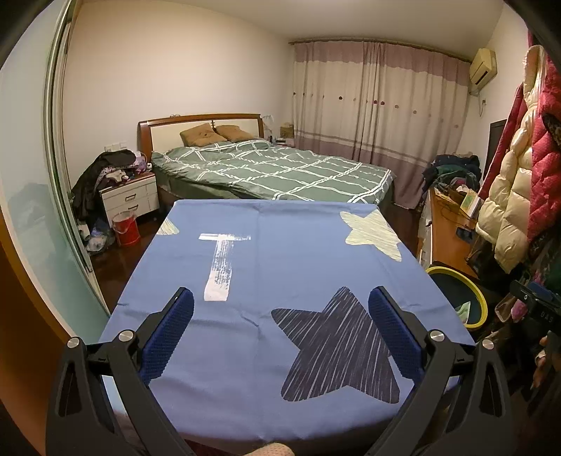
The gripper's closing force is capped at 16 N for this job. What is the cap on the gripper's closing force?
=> 16 N
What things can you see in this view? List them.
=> bed, star-print cloth, curtains, nightstand, air conditioner, hanging jackets, bins, gripper
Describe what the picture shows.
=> A bedroom with a made bed and closed curtains at the back, a large blue cloth with star shapes spread out in front, and dark gripper fingers at the lower edges.
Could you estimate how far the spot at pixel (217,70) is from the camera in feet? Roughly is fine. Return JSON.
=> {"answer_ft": 7}
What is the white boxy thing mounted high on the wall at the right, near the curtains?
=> It is a wall-mounted air conditioner.
